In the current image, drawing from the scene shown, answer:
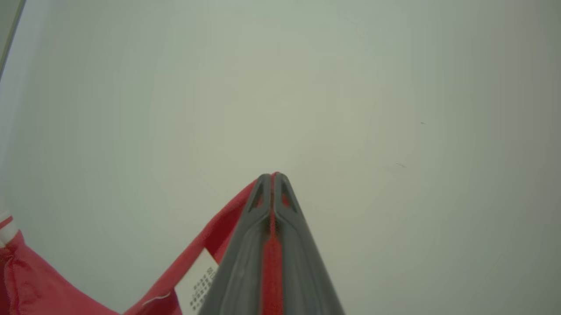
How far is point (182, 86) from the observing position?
478mm

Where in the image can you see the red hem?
(210, 238)

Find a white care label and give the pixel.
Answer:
(199, 281)
